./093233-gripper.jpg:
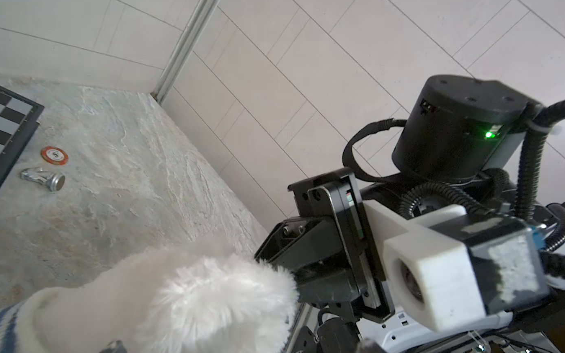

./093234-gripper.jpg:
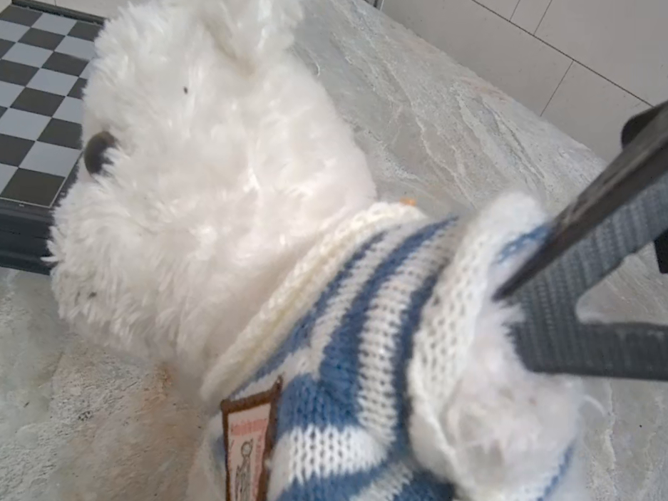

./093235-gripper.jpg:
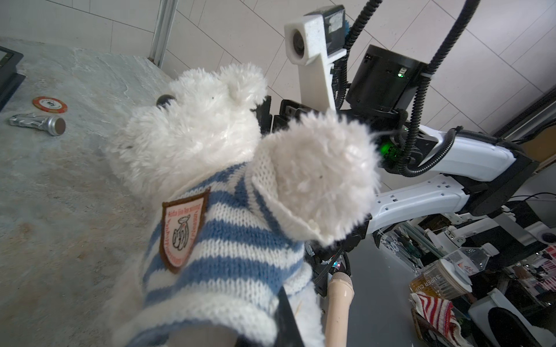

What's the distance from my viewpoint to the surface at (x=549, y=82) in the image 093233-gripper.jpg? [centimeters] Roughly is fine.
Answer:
Estimated at 62 centimeters.
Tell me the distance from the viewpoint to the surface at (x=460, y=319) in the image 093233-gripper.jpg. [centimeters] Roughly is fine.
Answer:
I'd say 12 centimeters.
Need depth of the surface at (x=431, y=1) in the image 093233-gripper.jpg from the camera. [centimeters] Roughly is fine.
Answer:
Looks like 65 centimeters.
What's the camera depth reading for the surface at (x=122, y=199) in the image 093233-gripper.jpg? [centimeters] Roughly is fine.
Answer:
Maybe 47 centimeters.
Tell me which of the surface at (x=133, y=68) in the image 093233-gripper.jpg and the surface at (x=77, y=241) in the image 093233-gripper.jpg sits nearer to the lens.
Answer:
The surface at (x=77, y=241) in the image 093233-gripper.jpg, by the look of it.
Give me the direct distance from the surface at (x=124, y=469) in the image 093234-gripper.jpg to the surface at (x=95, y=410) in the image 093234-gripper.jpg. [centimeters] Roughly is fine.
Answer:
About 4 centimeters, straight-line.
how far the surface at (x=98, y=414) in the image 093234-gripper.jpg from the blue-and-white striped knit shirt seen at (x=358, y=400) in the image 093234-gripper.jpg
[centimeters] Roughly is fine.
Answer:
Around 20 centimeters, point to point.
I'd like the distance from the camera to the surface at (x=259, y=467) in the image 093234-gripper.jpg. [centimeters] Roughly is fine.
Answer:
I'd say 9 centimeters.
